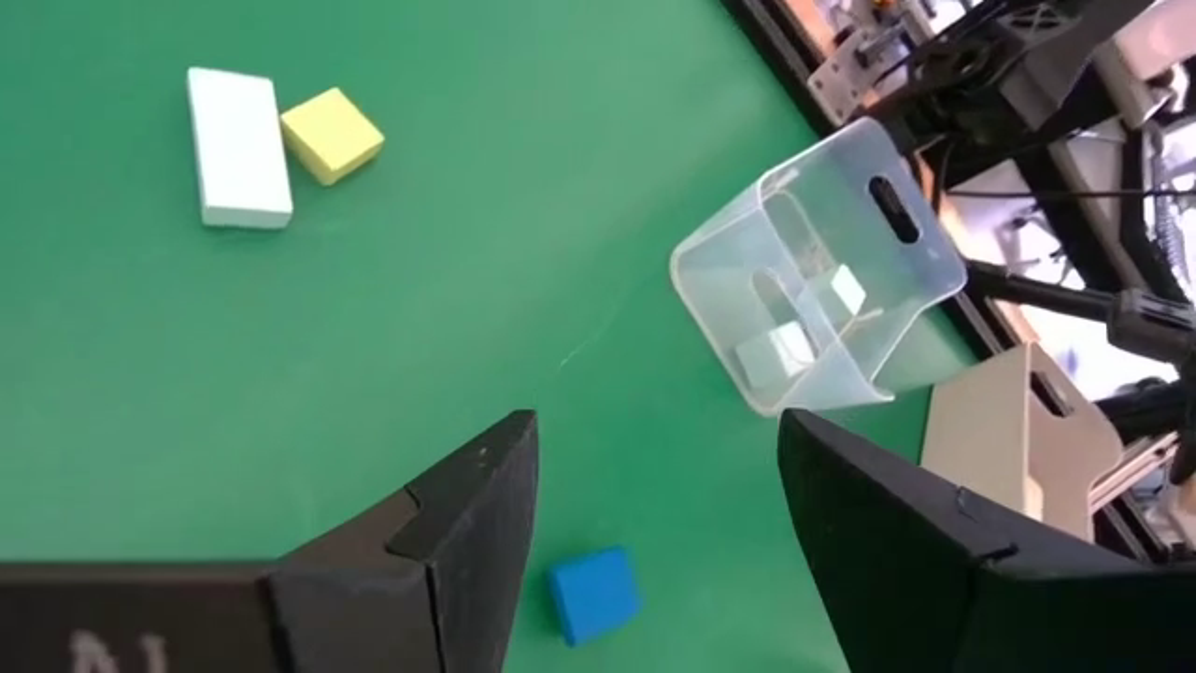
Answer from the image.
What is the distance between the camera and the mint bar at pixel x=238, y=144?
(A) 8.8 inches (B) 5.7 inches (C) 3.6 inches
(A)
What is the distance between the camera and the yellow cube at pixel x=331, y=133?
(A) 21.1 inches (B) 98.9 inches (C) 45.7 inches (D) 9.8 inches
(D)
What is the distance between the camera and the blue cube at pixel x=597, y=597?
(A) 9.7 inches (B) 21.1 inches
(A)
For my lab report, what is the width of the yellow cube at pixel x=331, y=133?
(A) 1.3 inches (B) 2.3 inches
(A)
